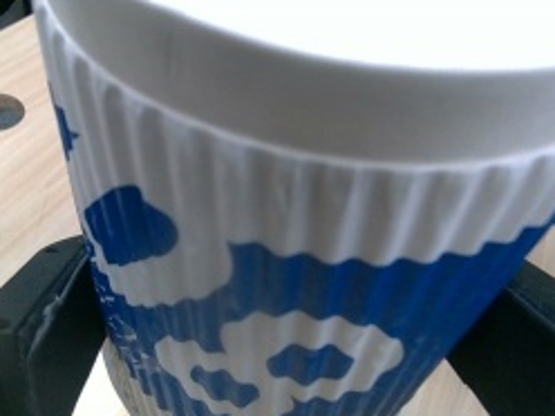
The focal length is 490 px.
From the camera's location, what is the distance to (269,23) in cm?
3.9

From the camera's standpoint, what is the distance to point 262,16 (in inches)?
1.55

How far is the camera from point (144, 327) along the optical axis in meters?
0.066

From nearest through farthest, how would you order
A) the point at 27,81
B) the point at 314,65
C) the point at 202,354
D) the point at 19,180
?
the point at 314,65 → the point at 202,354 → the point at 19,180 → the point at 27,81

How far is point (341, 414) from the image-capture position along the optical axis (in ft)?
0.241

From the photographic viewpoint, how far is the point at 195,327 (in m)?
0.061

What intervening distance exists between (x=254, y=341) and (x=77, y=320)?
3.5 centimetres

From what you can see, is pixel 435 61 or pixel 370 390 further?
pixel 370 390

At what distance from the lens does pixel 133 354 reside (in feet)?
0.241

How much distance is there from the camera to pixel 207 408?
72 millimetres

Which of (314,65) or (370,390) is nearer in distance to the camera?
(314,65)

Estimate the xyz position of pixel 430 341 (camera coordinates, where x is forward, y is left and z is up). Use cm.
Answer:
(6.5, -2.0, -1.8)

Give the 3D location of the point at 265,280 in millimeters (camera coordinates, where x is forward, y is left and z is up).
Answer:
(53, 1, -8)

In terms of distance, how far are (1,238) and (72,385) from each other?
0.976 ft

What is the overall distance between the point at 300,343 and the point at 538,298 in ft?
0.130

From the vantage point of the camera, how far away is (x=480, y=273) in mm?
58

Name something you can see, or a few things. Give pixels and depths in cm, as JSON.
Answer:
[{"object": "blue-and-white cup", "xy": [307, 276], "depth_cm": 5.2}]

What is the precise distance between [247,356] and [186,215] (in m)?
0.023
